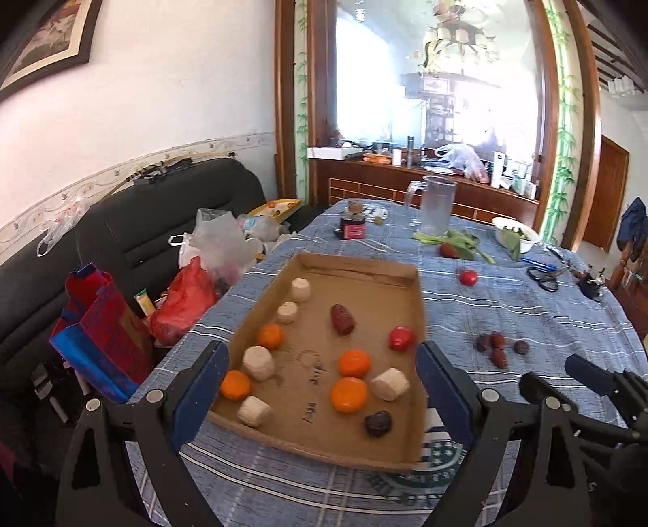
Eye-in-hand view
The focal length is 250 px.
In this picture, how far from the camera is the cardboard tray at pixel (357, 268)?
around 399 millimetres
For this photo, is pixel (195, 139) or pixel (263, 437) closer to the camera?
pixel (263, 437)
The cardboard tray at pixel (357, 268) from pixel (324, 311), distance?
around 99 millimetres
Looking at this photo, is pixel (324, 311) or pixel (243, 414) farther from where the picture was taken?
pixel (324, 311)
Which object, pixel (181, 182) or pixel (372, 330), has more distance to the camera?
pixel (181, 182)
